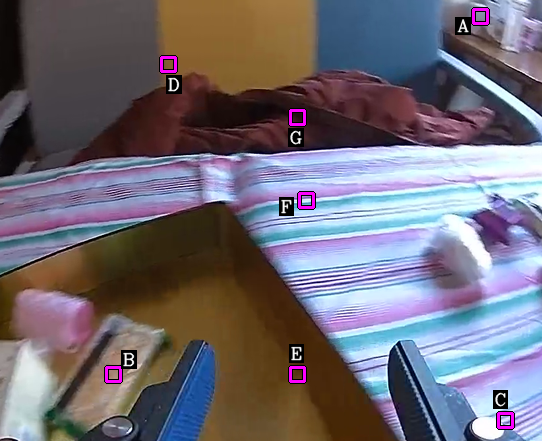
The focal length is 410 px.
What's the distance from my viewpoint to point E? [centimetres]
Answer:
28.4 cm from the camera.
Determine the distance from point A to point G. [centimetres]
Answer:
Somewhere around 108.3 cm.
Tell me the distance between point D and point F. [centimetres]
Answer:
Roughly 66.4 cm in a straight line.
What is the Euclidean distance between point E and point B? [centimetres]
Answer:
Roughly 13.6 cm in a straight line.
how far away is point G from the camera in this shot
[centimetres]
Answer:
Depth: 63.1 cm.
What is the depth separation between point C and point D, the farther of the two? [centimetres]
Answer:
Point D is farther by 68.7 cm.
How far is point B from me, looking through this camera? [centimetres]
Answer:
26.1 cm.
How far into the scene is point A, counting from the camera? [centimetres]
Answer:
Maybe 120.1 cm.
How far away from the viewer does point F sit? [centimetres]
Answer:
It's roughly 45.4 cm from the lens.
